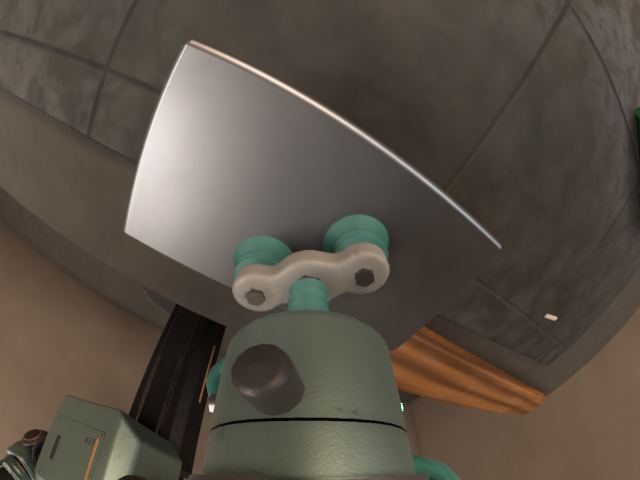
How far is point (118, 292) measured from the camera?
4.275 ft

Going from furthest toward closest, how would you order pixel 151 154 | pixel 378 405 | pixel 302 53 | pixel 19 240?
pixel 19 240
pixel 302 53
pixel 151 154
pixel 378 405

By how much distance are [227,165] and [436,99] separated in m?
0.159

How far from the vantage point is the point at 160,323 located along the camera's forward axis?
4.708 ft

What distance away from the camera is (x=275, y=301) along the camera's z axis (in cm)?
11.7

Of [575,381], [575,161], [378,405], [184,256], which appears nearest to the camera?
[378,405]

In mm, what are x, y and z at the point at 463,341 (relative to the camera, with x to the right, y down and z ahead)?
(208, 147, 334)

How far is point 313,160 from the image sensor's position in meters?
0.110

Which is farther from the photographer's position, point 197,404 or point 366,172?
point 197,404

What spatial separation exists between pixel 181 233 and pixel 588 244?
1.539ft

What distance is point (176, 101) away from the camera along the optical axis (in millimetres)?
92

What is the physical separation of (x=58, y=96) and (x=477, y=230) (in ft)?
1.171

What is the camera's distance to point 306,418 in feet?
0.138

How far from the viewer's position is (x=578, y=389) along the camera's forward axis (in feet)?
2.939

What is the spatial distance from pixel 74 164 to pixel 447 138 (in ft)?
1.138

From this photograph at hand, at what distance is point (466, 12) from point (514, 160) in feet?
0.442

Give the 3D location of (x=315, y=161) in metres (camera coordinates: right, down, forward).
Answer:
(-0.002, -0.033, 0.110)

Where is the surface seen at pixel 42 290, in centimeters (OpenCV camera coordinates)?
(-171.1, 31.1, 100.4)

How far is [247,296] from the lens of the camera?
0.113 metres

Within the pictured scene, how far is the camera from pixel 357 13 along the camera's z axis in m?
0.137

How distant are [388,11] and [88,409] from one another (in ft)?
2.531

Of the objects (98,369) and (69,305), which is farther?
(69,305)

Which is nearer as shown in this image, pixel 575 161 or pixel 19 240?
pixel 575 161
